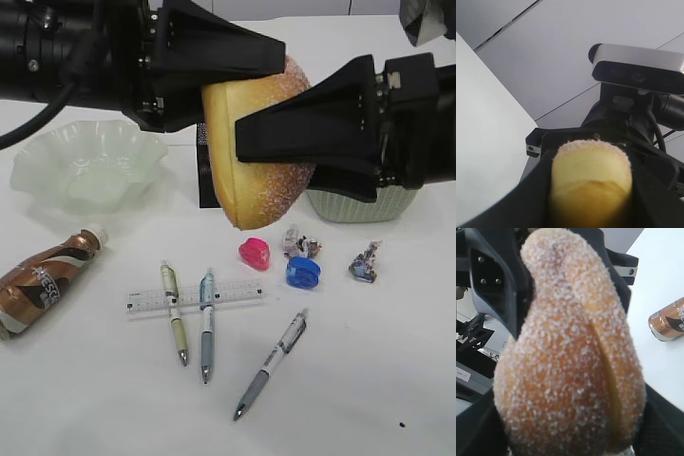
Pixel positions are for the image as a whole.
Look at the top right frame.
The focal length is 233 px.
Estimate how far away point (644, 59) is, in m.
0.181
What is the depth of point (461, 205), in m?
0.392
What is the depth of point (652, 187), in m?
0.084
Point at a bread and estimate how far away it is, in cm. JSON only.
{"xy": [591, 180], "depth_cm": 7.9}
